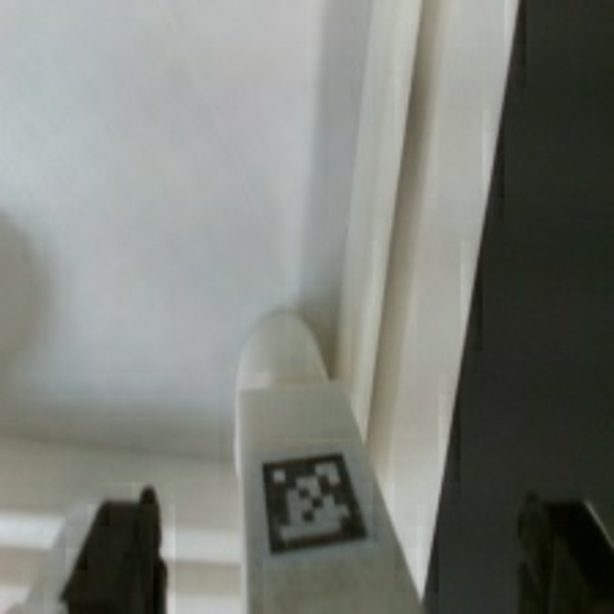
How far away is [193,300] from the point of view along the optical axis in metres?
0.150

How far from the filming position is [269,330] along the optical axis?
150mm

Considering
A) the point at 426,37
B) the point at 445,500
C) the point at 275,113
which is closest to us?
the point at 426,37

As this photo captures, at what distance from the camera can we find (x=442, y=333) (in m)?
0.136

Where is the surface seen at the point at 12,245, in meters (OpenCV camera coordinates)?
(-0.095, -0.010, 0.138)

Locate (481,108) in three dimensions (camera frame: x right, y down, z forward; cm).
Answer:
(4.8, -3.1, 12.4)

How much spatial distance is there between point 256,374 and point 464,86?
0.080m

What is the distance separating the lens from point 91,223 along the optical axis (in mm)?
141

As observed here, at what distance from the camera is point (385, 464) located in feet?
0.471

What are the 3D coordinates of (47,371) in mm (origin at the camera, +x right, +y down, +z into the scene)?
(-89, 13, 147)

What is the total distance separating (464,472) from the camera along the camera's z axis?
18.4 cm

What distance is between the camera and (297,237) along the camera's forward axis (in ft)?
0.496

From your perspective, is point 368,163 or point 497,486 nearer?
point 368,163

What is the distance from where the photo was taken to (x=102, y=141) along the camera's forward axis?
0.136m

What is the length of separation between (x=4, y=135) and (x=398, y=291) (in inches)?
4.86

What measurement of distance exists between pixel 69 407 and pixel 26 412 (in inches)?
0.56

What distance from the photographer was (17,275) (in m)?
0.140

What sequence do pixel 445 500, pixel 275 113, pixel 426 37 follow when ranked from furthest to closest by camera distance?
pixel 445 500 → pixel 275 113 → pixel 426 37

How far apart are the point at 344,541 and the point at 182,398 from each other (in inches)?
3.42

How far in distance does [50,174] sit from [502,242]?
0.518 ft

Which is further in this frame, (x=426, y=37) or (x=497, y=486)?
(x=497, y=486)

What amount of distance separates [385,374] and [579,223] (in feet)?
0.299
